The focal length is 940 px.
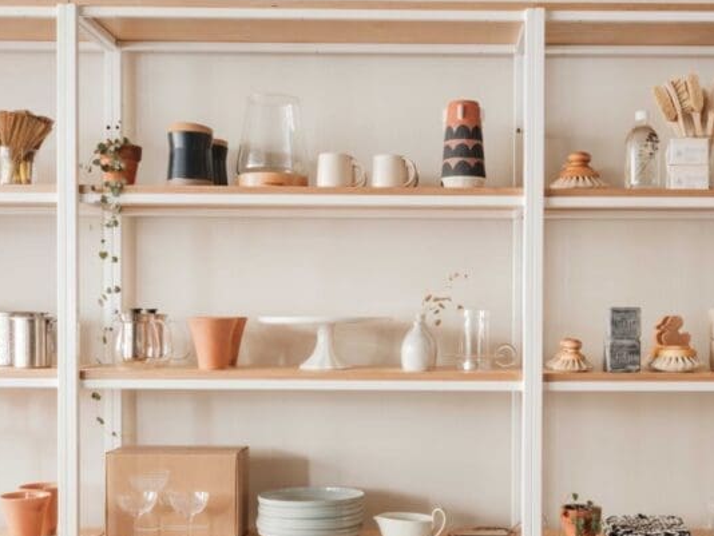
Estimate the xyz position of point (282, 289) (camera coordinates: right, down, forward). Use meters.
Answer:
(-0.21, 0.06, 2.73)

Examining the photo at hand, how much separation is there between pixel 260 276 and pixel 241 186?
389 mm

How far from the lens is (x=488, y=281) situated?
2.67m

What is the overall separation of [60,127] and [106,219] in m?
0.40

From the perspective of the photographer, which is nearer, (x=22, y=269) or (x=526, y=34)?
(x=526, y=34)

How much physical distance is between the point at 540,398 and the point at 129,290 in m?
1.22

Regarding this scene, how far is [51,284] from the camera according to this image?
2.78 meters

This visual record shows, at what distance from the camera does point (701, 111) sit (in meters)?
2.53

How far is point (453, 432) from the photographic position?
105 inches

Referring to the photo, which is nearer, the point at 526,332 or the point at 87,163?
the point at 526,332

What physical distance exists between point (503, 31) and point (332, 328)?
90cm

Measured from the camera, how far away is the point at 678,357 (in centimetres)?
234

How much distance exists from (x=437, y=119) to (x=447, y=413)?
2.75 feet

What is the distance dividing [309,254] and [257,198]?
1.21 feet

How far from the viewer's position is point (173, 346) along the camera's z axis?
2667mm

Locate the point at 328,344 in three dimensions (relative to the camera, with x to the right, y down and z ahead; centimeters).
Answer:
(-7, 20, 244)

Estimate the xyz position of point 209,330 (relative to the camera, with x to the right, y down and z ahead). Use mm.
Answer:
(-372, 162, 2433)

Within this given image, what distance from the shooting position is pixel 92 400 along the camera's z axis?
2763 mm

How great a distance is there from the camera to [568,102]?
106 inches

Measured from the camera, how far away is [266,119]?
2581mm
